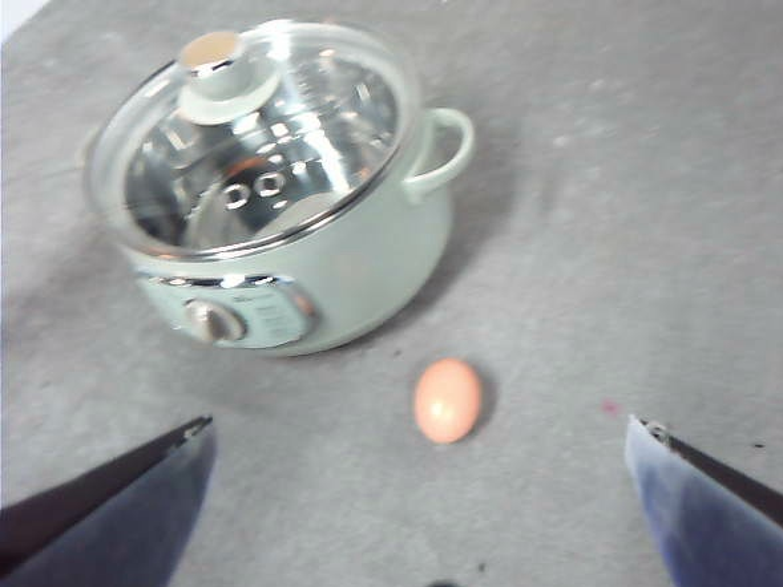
If tape were laid horizontally from the left edge of the picture, which would it reach only using more tape, the egg at column 447, row 397 or the lid?
Answer:
the egg
A gripper heading camera-right to come level with the lid halts here. Which error is this, stopped short or overshot?
Answer:
overshot
